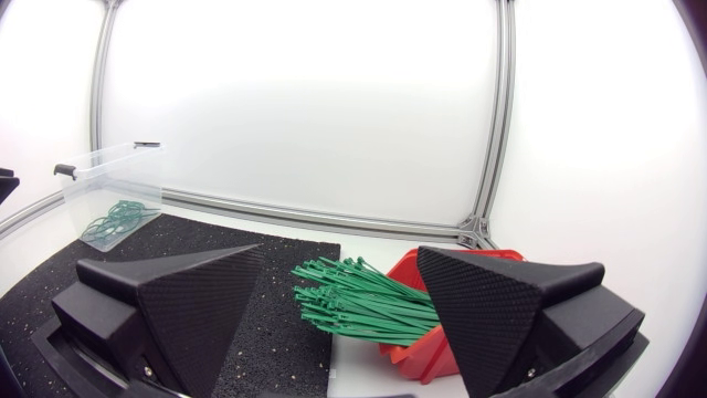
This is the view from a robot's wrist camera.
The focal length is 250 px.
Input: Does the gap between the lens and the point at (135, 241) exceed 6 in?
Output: yes
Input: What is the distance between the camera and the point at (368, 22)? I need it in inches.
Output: 20.5 in
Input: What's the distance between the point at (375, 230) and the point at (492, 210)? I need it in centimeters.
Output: 32.7 cm
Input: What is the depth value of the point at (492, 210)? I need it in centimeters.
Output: 59.1 cm
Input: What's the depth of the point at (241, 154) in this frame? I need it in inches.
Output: 24.6 in
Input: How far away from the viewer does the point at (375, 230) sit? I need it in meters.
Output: 0.625 m
